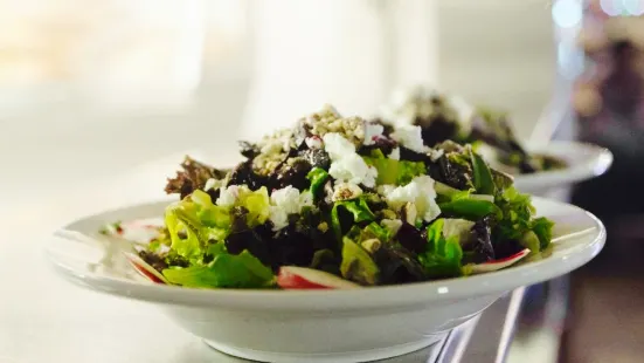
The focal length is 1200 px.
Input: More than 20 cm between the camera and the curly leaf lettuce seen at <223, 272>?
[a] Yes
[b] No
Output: [a] Yes
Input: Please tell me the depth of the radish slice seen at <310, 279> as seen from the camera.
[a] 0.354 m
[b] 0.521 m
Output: [b] 0.521 m
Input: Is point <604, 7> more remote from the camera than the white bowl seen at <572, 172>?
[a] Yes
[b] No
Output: [a] Yes
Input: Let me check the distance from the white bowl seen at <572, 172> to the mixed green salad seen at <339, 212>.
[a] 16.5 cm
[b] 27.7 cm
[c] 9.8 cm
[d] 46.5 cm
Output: [b] 27.7 cm
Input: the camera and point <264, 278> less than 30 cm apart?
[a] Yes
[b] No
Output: [b] No
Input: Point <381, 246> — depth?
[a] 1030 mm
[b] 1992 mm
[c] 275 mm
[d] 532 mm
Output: [d] 532 mm
